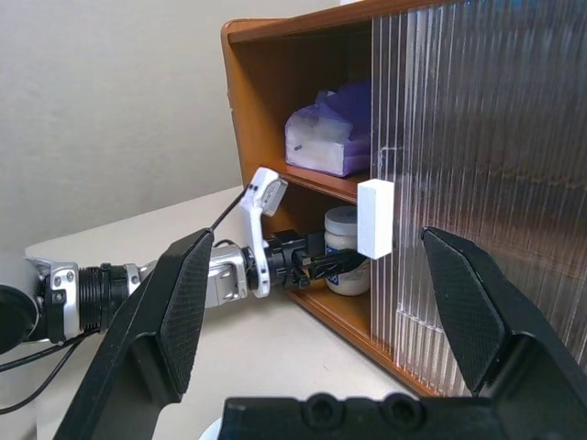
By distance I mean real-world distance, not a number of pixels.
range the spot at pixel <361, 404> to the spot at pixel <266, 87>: 15.6 in
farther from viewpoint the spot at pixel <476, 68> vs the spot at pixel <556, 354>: The spot at pixel <476, 68>
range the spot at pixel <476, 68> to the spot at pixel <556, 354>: 6.8 in
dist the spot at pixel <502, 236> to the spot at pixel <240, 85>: 11.8 in
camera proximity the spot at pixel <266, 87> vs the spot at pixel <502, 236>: The spot at pixel <502, 236>
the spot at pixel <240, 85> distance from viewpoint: 15.6 in
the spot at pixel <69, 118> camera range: 36.2 in
